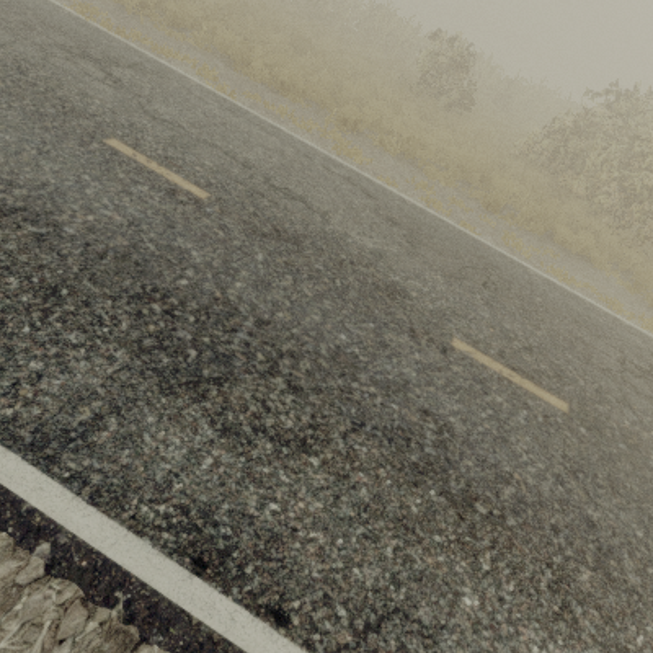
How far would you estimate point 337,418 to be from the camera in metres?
4.67

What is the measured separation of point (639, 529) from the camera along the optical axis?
4.82 metres

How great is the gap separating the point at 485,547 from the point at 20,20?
1030 centimetres

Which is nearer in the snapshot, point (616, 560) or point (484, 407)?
point (616, 560)

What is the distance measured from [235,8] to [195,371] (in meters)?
14.3

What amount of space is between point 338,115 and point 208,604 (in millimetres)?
10739

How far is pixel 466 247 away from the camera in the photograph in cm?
835

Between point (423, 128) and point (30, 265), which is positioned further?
point (423, 128)

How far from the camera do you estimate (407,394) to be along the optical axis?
16.9 ft

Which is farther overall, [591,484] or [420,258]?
[420,258]

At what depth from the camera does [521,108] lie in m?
21.1

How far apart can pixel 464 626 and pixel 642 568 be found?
1.95 m

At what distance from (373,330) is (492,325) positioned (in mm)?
1896

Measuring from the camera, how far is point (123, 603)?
11.1 ft

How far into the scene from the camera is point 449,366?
5680 millimetres

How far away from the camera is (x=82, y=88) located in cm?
761

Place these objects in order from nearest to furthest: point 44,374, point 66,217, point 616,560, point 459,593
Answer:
point 459,593, point 44,374, point 616,560, point 66,217

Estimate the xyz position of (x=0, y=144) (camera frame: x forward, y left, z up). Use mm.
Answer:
(5936, 3473, 2008)

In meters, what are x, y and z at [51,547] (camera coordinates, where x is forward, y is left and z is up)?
(3.47, 1.56, -1.25)

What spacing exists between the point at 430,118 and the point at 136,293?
1227 cm

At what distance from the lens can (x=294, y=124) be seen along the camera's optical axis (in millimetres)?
10406

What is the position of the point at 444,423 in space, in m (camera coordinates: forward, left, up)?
(5.02, -1.15, -0.90)

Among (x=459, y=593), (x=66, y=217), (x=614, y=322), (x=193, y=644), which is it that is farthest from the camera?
(x=614, y=322)
